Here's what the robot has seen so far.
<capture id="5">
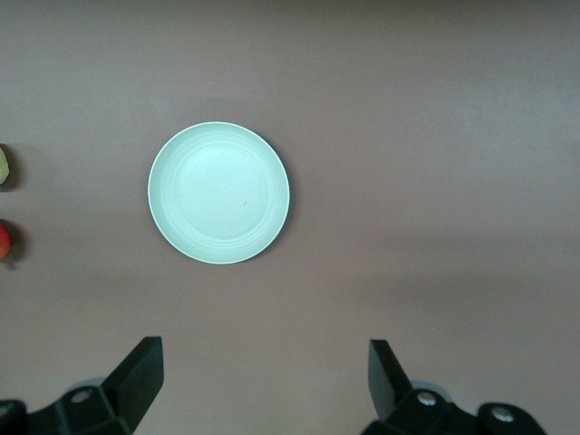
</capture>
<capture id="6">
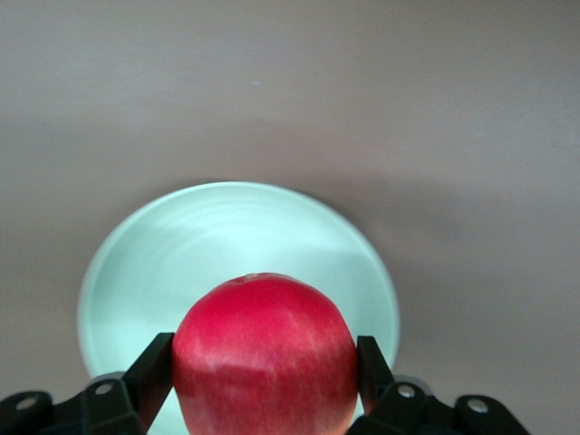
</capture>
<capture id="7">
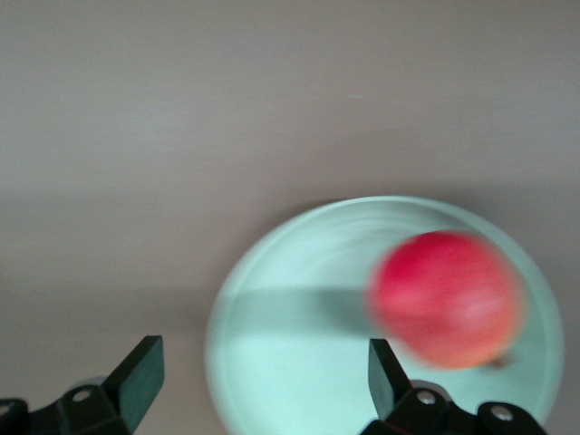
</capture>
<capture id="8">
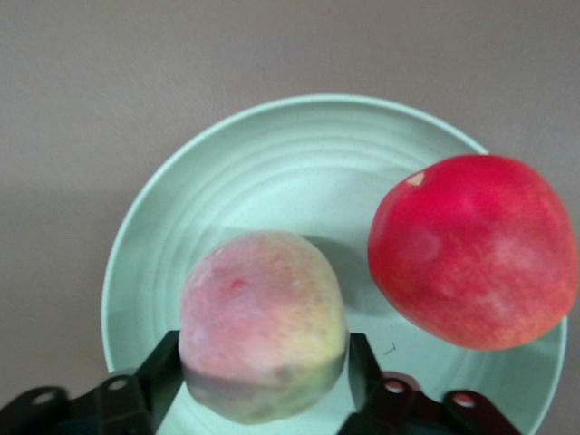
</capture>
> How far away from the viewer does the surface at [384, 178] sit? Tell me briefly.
That's 18.1 centimetres.
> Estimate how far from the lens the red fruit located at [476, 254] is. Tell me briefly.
Depth: 11.3 centimetres.
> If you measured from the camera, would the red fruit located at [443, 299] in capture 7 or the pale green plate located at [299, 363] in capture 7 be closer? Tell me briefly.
It's the red fruit.
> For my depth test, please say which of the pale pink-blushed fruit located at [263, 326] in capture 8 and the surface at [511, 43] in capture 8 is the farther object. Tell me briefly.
The surface at [511, 43] in capture 8.
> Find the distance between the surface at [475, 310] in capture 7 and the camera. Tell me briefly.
17.8 centimetres, roughly.
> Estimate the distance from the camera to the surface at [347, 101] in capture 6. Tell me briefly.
The surface at [347, 101] in capture 6 sits about 24.2 centimetres away.
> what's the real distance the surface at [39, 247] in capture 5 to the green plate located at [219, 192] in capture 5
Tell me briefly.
Estimated: 33.8 centimetres.
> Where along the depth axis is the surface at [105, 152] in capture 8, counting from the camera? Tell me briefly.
That's 19.5 centimetres.
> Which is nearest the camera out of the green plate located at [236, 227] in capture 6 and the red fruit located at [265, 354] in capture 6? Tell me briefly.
Pretty sure it's the red fruit.
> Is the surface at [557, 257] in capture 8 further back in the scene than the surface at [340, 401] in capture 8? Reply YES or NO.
NO.
